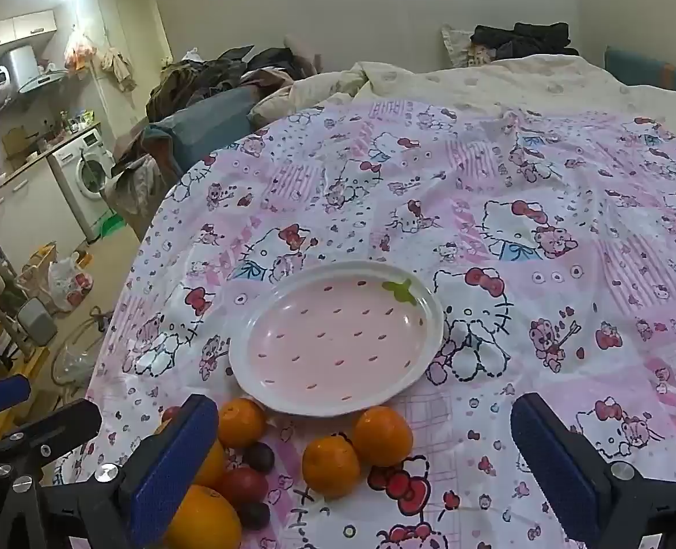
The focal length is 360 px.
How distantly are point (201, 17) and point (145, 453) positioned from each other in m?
1.93

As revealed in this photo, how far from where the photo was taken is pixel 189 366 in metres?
0.34

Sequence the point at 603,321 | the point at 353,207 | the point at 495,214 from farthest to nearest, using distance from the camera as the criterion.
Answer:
the point at 353,207 → the point at 495,214 → the point at 603,321

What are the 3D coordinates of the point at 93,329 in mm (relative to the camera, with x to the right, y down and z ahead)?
(-1127, 228, 1336)

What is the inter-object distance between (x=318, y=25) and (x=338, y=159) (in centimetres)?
118.9

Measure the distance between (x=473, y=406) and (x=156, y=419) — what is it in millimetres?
283

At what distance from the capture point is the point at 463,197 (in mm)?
490

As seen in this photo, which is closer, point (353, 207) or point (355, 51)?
point (353, 207)

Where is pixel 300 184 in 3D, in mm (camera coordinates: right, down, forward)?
(-67, -159, 612)

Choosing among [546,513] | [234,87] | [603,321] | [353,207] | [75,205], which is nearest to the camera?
[546,513]

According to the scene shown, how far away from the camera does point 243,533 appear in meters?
0.20

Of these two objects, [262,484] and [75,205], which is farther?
[75,205]

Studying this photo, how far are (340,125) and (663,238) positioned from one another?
0.67 m

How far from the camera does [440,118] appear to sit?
756 mm

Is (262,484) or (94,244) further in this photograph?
(94,244)

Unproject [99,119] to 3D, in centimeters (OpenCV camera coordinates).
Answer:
(-203.3, -132.8, 229.8)

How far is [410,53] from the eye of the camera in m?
1.41

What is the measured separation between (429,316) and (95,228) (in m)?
2.82

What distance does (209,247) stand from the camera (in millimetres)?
498

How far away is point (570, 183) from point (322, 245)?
0.38 meters

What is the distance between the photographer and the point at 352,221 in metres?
0.47

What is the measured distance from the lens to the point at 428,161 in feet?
1.84

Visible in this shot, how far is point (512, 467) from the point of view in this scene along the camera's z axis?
188 millimetres
